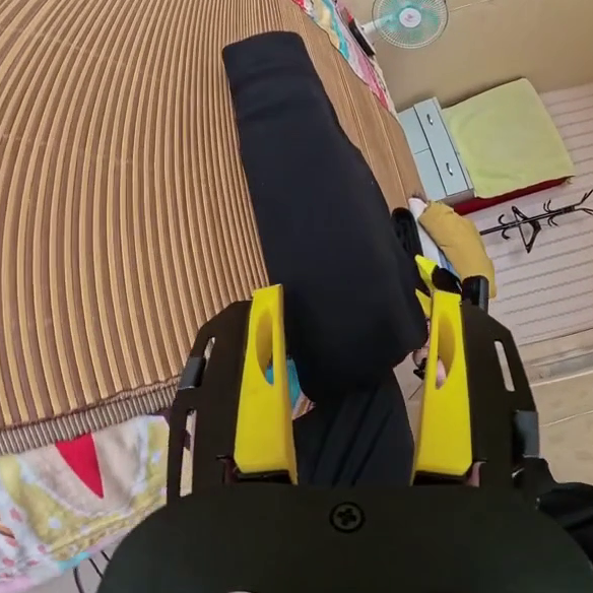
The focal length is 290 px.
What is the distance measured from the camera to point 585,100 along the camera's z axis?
1301 millimetres

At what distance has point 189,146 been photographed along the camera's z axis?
20.3cm

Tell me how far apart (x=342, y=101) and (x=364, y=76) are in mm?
476

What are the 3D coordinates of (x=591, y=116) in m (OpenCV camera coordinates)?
(2.510, -1.675, 1.305)

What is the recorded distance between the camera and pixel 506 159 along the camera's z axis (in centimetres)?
169.6

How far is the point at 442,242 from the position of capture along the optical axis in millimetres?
625

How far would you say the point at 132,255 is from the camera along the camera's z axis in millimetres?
154

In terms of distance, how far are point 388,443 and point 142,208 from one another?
39.3 centimetres

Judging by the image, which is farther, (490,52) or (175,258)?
(490,52)

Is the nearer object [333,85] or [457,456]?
[457,456]

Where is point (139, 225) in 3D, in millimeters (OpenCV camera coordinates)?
(-97, -41, 161)

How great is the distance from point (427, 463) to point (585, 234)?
284.5cm

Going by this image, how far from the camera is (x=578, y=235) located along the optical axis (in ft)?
5.22

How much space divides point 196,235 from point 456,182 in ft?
7.08

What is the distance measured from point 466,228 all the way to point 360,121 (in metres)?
0.40

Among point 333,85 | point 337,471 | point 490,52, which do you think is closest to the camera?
point 337,471

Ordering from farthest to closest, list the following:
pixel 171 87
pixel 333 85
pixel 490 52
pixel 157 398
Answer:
pixel 490 52 > pixel 333 85 > pixel 171 87 > pixel 157 398

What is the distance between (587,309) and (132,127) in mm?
2977

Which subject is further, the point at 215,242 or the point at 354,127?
the point at 354,127

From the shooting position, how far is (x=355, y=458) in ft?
1.13

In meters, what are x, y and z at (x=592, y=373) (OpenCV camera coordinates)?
(1.666, 0.466, 1.022)

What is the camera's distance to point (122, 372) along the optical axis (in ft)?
0.44

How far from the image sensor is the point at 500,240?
6.521ft
